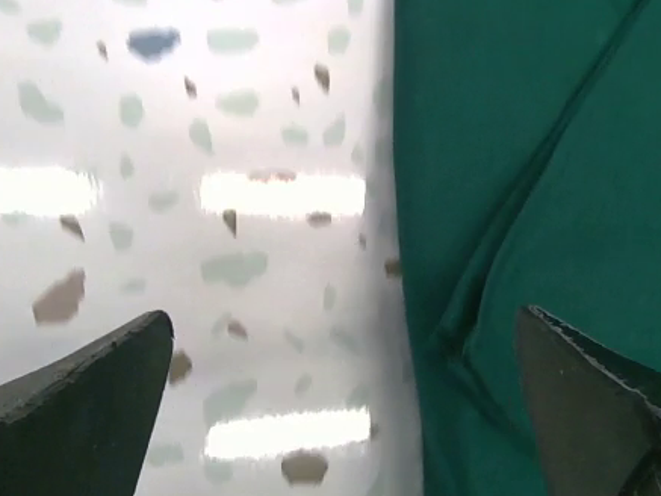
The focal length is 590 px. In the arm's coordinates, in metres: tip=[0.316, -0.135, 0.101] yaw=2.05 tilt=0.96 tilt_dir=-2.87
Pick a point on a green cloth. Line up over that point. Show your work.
Green cloth: pixel (619, 155)
Going straight down, the gripper lands at: (285, 300)
Gap right in the image ≈ 0.156 m
Gap up in the image ≈ 0.066 m
Image right, in the arm's axes = (cos(yaw), sin(yaw)) = (cos(2.05), sin(2.05)) = (-0.461, 0.887)
Image up, in the arm's axes = (-sin(yaw), cos(yaw)) = (-0.887, -0.461)
Move = gap right × image right + gap up × image up = 0.156 × (-0.461, 0.887) + 0.066 × (-0.887, -0.461) = (-0.130, 0.108) m
Target = tip + move = (0.316, -0.135) + (-0.130, 0.108) = (0.186, -0.027) m
Distance to move = √((-0.130)² + 0.108²) = 0.169 m
Lined up before moving (within 0.02 m)? 0.169 ≥ 0.02, so no
